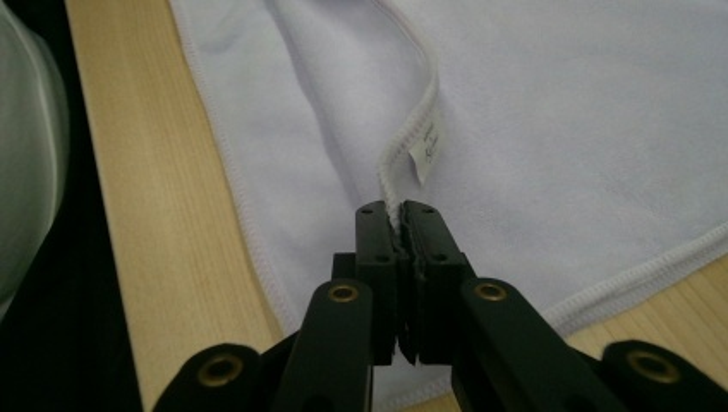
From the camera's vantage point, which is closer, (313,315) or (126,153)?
(313,315)

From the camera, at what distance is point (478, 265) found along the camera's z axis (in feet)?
0.545

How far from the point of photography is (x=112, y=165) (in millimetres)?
175

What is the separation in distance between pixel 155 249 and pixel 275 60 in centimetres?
11.5

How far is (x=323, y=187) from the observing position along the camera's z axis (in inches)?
6.85

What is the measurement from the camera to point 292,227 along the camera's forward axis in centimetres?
16.7

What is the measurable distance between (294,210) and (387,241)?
0.087 metres

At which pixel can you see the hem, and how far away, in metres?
(394,150), 0.141 metres

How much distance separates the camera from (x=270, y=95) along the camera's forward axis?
0.633 feet

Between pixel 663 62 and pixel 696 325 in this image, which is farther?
pixel 663 62

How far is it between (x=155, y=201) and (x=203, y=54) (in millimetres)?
89

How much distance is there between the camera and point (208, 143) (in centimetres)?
18.2

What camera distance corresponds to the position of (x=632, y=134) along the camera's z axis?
19.1 cm

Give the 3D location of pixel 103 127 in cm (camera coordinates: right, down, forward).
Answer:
(-12.8, -3.9, 18.4)

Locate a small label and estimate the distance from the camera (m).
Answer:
[428, 150], 0.172 m

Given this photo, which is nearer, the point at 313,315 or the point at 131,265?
the point at 313,315

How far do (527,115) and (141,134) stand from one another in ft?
0.642

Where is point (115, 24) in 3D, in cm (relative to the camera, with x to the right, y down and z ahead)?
(-14.1, -10.5, 21.2)

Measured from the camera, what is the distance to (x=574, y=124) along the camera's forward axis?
19.3 centimetres
